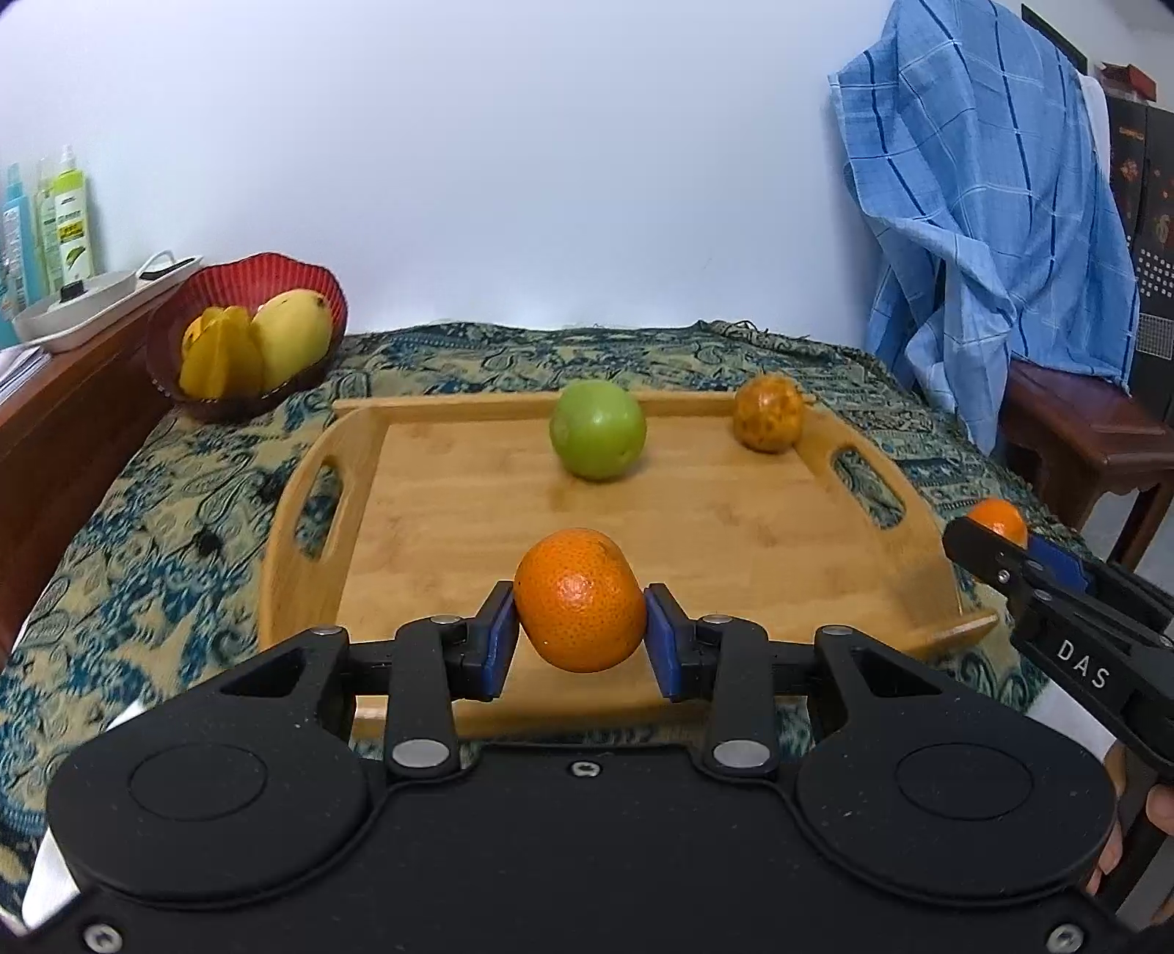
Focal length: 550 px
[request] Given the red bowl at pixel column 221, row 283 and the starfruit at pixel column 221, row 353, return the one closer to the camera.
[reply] the starfruit
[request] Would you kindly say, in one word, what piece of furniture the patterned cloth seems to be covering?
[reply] Table
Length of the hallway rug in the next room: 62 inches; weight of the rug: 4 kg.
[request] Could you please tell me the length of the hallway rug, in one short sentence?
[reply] The hallway rug is 62 inches long.
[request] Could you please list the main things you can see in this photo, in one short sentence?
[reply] I can see a wooden tray, several fruits, a red bowl, some bottles, a blue checked cloth, a patterned tablecloth and black grippers.
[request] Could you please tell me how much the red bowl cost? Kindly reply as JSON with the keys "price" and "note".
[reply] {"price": null, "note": "I'm sorry, the price of the red bowl can't be told from the photo."}
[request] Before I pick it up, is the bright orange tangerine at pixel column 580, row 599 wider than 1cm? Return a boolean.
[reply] true
